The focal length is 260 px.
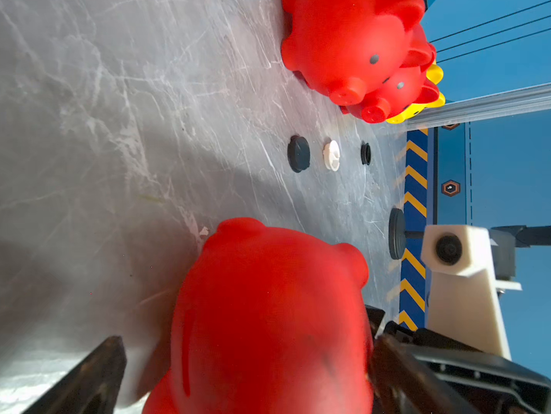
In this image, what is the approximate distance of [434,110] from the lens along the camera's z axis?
0.85 m

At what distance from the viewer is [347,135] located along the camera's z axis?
395mm

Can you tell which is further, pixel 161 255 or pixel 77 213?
pixel 161 255

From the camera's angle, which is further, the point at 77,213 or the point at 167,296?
the point at 167,296

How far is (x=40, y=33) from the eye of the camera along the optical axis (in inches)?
3.79

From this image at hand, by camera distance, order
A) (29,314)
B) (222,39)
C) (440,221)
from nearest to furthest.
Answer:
(29,314)
(222,39)
(440,221)

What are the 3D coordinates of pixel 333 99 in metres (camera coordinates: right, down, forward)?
(0.053, -0.094, 0.249)

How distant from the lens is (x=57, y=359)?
102 mm

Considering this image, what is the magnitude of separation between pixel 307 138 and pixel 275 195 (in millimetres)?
88

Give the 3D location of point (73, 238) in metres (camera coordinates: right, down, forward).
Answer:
(-0.090, 0.013, 0.107)

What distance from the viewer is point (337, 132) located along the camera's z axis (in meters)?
0.37

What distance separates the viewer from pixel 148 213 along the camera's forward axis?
136 mm

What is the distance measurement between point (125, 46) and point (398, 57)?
0.21 meters

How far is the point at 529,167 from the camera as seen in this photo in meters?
0.72

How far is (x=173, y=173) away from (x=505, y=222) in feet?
2.82

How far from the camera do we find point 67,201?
0.10 metres

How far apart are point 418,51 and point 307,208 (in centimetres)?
16.3

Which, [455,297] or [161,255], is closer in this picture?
[161,255]

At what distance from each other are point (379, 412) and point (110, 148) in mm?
223

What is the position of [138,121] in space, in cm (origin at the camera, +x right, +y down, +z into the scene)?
(-7.4, -4.3, 13.1)

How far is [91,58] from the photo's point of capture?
0.11 m

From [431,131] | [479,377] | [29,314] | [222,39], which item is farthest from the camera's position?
[431,131]

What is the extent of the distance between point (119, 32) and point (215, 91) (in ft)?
0.21
